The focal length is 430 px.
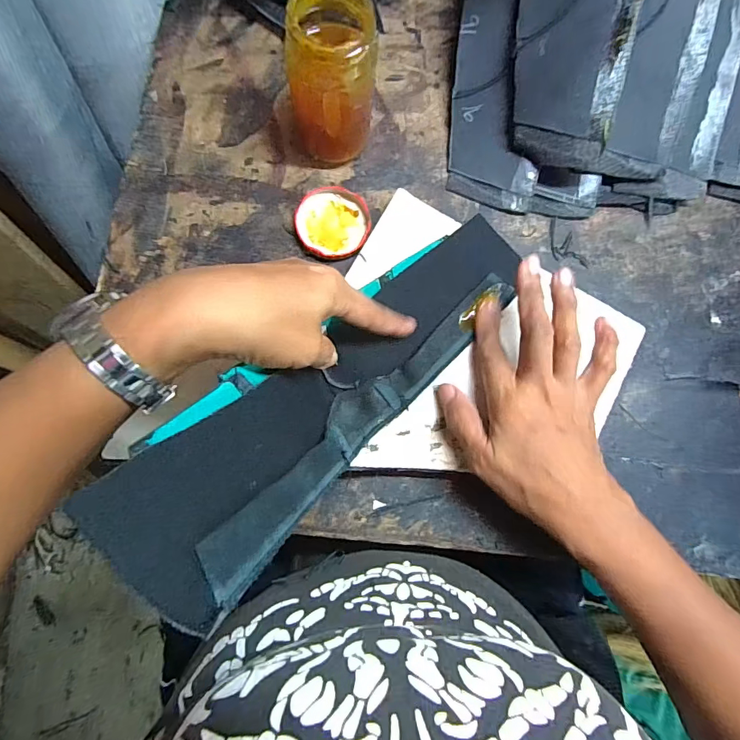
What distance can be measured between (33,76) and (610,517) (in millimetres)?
555

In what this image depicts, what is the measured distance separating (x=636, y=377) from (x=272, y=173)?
341 millimetres

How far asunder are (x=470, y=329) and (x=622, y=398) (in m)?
0.14

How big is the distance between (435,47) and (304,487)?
40.1cm

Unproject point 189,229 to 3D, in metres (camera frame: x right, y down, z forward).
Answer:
(-0.145, -0.113, 0.348)

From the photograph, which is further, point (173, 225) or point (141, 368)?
point (173, 225)

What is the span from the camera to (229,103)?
36.8 cm

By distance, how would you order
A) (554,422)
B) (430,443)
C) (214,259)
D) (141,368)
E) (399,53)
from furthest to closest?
(399,53) → (214,259) → (430,443) → (554,422) → (141,368)

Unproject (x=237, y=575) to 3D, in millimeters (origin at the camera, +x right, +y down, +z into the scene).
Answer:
(-53, 82, 173)

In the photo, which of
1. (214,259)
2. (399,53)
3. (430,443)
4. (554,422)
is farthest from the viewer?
(399,53)

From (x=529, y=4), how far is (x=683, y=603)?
1.404ft

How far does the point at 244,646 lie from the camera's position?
0.903ft

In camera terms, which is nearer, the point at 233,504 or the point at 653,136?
the point at 233,504

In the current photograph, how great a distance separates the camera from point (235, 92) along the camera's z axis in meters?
0.37

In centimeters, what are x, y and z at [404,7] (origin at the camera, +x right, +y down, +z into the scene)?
(3.1, -33.2, 39.7)

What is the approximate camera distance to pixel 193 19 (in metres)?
0.38

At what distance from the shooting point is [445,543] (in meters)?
0.32

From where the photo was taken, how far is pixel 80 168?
43.3 centimetres

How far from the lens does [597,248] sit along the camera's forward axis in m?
0.37

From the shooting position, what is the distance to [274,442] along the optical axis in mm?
223

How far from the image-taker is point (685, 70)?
32.6 centimetres

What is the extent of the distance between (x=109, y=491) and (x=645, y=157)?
429 millimetres

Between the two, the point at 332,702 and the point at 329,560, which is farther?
the point at 329,560
